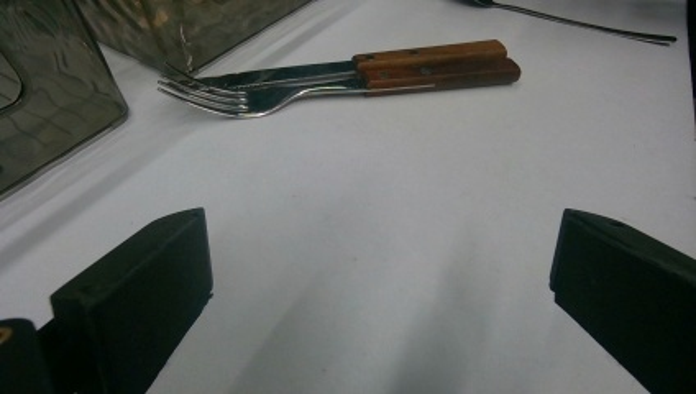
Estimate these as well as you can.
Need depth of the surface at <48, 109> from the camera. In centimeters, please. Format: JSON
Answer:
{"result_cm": 14.7}
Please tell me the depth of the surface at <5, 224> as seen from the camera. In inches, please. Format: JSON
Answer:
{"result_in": 5.6}
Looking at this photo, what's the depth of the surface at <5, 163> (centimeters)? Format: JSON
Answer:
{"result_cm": 14.2}
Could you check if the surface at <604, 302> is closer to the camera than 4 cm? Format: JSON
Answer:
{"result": false}
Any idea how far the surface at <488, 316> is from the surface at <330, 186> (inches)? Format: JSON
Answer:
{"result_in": 3.3}
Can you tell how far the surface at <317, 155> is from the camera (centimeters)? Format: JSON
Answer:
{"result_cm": 17.6}
